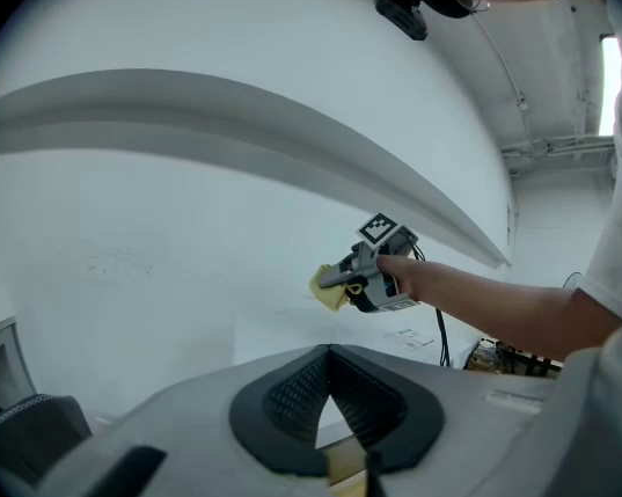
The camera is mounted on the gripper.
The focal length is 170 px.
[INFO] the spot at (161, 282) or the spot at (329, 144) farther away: The spot at (329, 144)
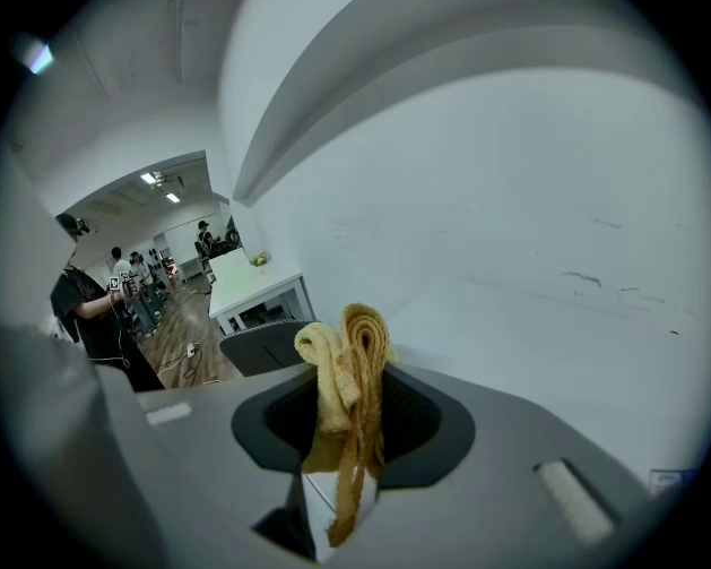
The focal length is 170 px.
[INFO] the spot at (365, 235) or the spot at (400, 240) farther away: The spot at (365, 235)
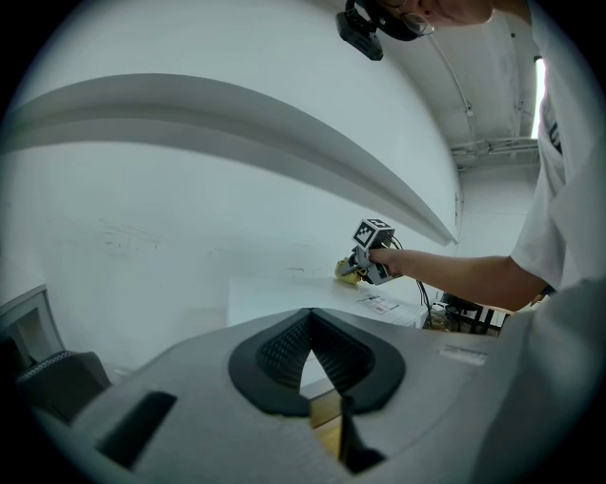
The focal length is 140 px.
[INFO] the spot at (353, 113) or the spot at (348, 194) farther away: The spot at (348, 194)
